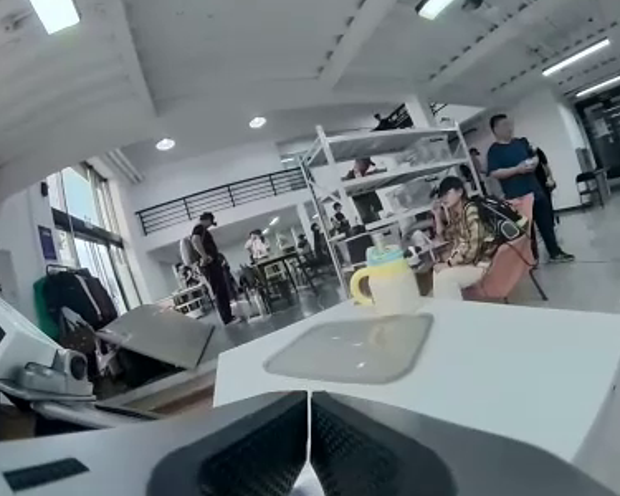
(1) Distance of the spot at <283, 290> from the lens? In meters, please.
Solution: 4.15 m
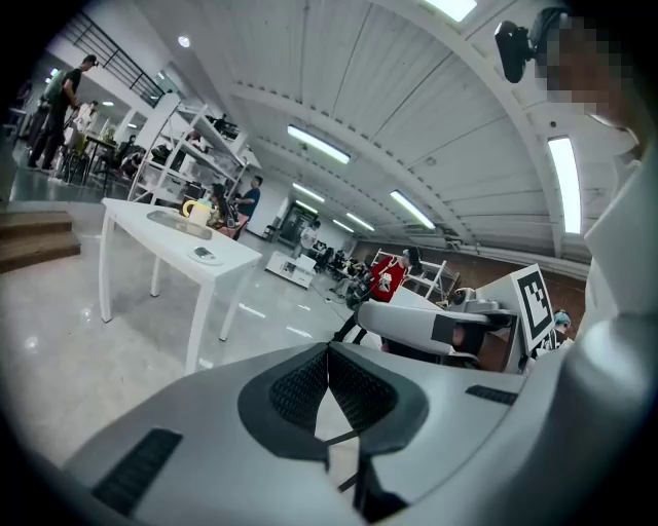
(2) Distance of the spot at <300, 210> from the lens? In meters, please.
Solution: 5.04 m
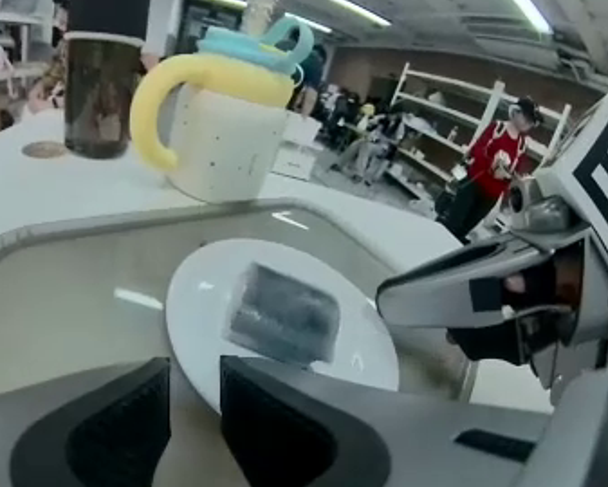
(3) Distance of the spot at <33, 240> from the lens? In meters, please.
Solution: 0.12 m
